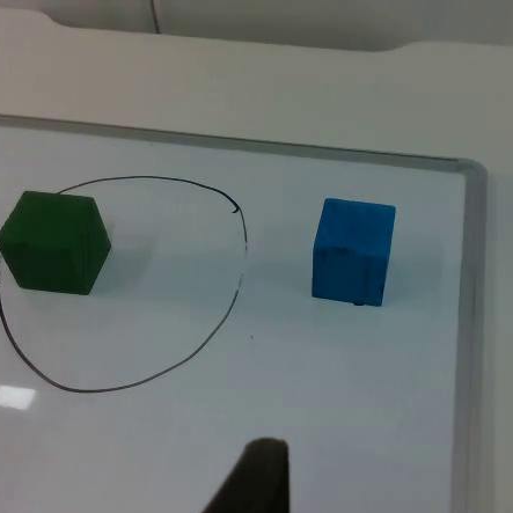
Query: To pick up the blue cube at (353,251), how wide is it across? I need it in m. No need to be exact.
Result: About 0.05 m across.
